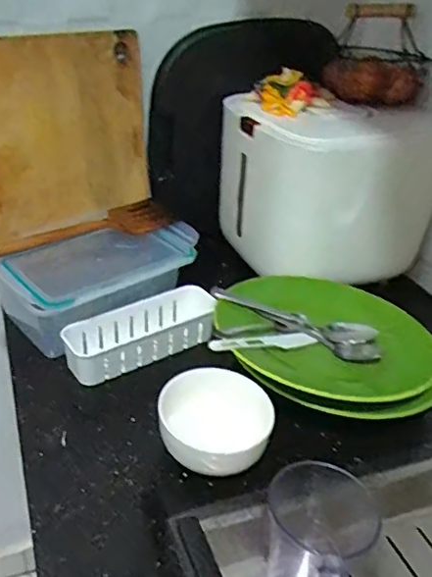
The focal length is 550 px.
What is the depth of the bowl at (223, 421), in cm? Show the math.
Edges: (158, 420), (275, 420)
Actual size: about 12.4 cm
Size in the image = 275 - 158 = 117 px
Depth = focal length * actual size / size in the image = 550 * 12.4 / 117 = 58.3 cm
